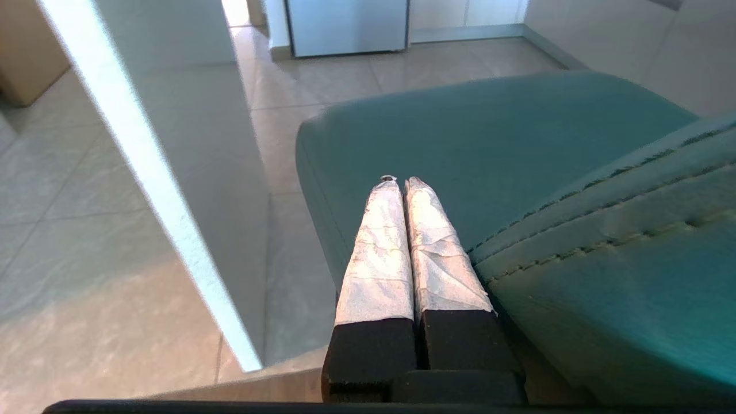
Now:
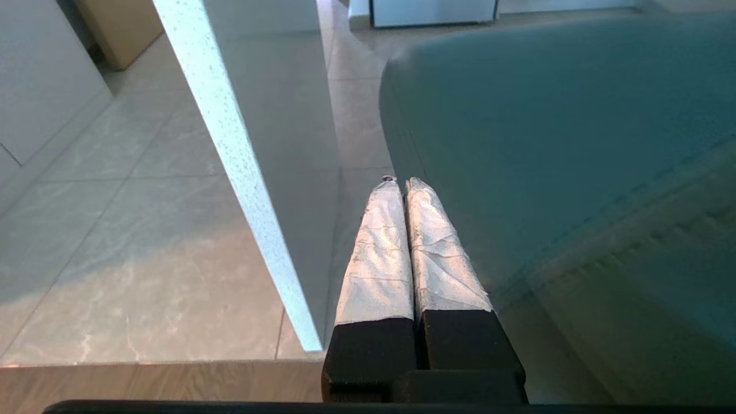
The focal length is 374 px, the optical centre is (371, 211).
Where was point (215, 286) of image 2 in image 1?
[148, 321]
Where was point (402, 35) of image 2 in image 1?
[322, 64]
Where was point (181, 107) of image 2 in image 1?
[99, 143]
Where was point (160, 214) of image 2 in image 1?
[81, 254]
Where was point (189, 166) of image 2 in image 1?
[111, 203]
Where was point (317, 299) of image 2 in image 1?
[253, 320]
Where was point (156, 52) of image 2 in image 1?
[65, 86]
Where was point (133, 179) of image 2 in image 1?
[47, 220]
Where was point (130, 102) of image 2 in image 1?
[37, 139]
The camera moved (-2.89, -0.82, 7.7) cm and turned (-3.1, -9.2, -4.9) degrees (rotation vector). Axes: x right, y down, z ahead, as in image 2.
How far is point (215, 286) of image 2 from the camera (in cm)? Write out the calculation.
In image 1: (148, 321)
Lens distortion: small
With the camera's turn undone = (148, 321) rotated by (3.1, 9.2, 4.9) degrees = (218, 277)
Parallax in y = 277 − 286 = -9 px, too small to triangulate
Depth ≈ 91.9 cm
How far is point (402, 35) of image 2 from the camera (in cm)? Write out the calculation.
In image 1: (322, 64)
Lens distortion: small
With the camera's turn undone = (322, 64) rotated by (3.1, 9.2, 4.9) degrees = (396, 40)
Parallax in x = 396 − 402 = -6 px, too small to triangulate
Depth ≈ 188.7 cm
